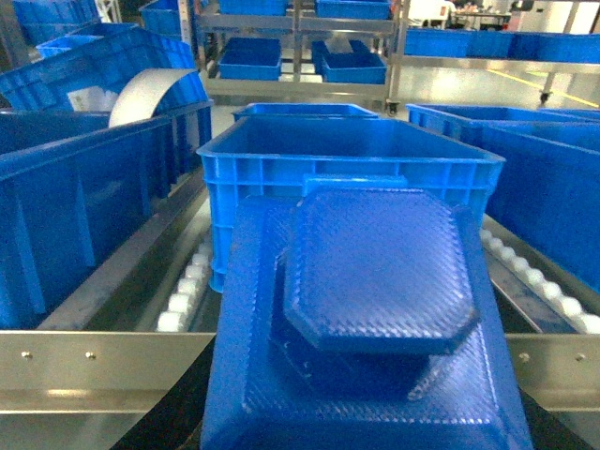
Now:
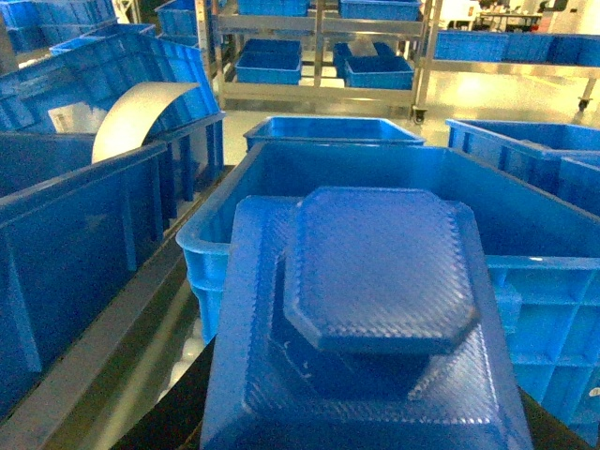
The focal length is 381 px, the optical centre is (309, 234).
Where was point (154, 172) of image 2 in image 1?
[160, 139]
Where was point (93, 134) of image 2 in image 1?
[107, 112]
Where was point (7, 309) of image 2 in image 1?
[75, 215]
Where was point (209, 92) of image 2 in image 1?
[199, 81]
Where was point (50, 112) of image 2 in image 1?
[69, 94]
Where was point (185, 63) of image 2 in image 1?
[178, 55]
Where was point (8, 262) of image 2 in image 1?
[76, 181]
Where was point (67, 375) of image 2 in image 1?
[114, 265]
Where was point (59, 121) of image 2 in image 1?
[77, 102]
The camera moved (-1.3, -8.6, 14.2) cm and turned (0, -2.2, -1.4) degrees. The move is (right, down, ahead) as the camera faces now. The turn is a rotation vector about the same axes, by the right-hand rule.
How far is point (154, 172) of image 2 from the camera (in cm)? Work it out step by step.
In image 1: (160, 139)
Lens distortion: small
Without the rotation = (160, 139) rotated by (0, 2.2, 1.4) degrees = (179, 137)
Disparity in y = 137 - 172 = -35 px
Pixels from centre = 137 - 234 = -97 px
Depth = (focal length * move down - pixels from centre * move ahead) / disparity = (381 * (-8.6) - (-97) * 14.2) / (-35) = (-3276.6 - (-1377.4)) / (-35) = -1899.2 / (-35) = 54.3 cm
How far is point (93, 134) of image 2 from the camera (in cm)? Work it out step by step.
In image 1: (107, 112)
Lens distortion: small
Without the rotation = (107, 112) rotated by (0, 2.2, 1.4) degrees = (128, 110)
Disparity in x = 128 - 93 = 35 px
Pixels from centre = 128 - 309 = -181 px
Depth = (focal length * move right - pixels from centre * move ahead) / disparity = (381 * (-1.3) - (-181) * 14.2) / 35 = (-495.3 - (-2570.2)) / 35 = 2074.9 / 35 = 59.3 cm
